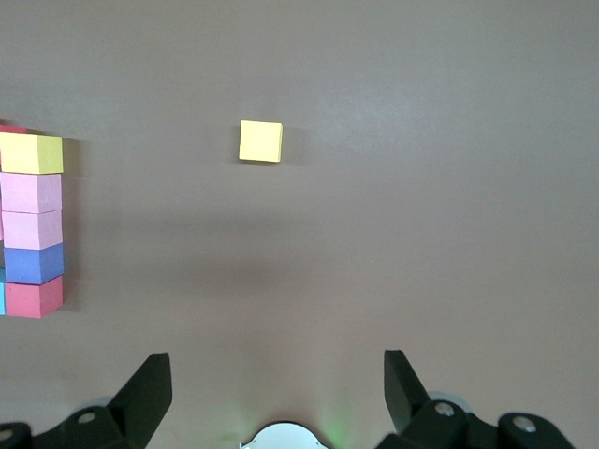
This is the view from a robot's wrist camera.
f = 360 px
Prompt: how far sideways is the yellow block at (x=260, y=136) from the tool tip
Response: Probably 0.049m to the left.

Prompt: What's the z-distance of the yellow block at (x=260, y=136) from the camera?
Response: About 0.560m from the camera.

Prompt: Estimate the vertical offset, in the end effector's frame, from the end-effector axis to the yellow block at (x=260, y=136).
Response: Go 0.152m up.

